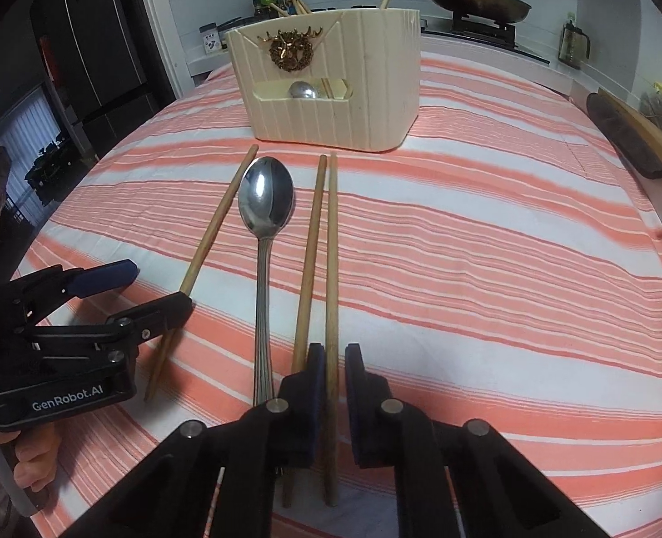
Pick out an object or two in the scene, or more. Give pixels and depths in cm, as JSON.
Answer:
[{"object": "cream holder", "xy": [369, 77], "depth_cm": 16.5}, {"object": "spoon", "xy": [265, 200], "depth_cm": 17.4}]

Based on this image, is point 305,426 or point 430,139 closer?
point 305,426

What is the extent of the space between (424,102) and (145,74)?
895mm

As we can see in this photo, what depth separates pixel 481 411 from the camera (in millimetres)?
100

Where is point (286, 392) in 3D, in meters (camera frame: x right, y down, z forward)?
(-0.015, 0.041, 0.086)

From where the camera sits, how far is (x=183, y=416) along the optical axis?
4.37 inches

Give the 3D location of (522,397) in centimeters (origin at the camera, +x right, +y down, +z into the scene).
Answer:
(9.1, 6.0, 9.9)

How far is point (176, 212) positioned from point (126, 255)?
0.057 m

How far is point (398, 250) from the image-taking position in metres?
0.157

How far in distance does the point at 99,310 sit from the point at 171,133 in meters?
0.294

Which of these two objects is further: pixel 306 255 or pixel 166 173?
pixel 166 173

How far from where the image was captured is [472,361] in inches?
4.49

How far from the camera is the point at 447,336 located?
12.4 cm

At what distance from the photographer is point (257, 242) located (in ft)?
0.569

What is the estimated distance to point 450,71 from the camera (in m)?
0.371

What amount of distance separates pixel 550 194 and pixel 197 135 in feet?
1.288

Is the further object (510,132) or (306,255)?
(510,132)

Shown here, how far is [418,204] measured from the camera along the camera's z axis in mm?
177
